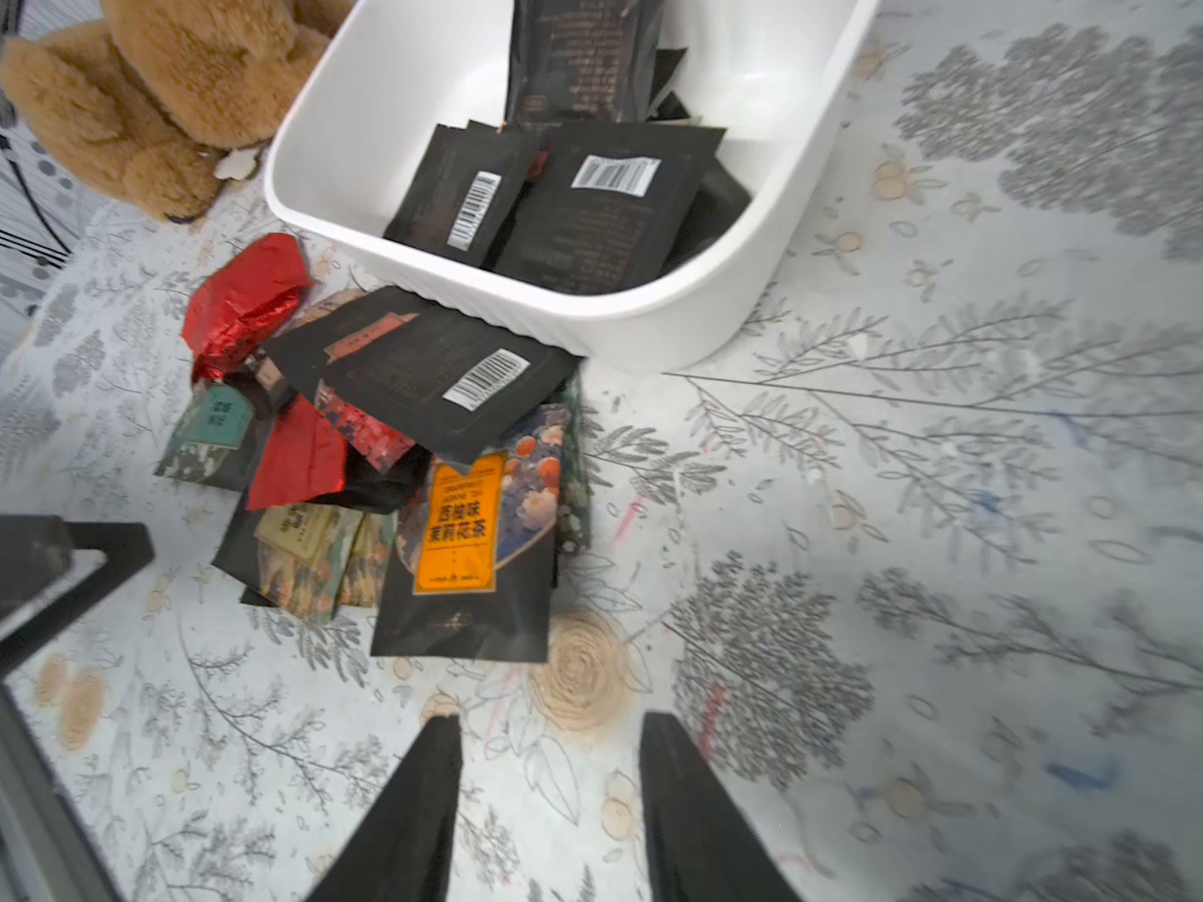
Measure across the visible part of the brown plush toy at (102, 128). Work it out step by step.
Physical size ≈ 7.8 cm
Endpoints: (63, 164), (145, 91)
Apparent size = sqrt((145 - 63)^2 + (164 - 91)^2) = 110 px
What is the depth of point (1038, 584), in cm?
13.8
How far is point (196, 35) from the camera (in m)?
0.311
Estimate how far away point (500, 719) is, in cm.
18.4
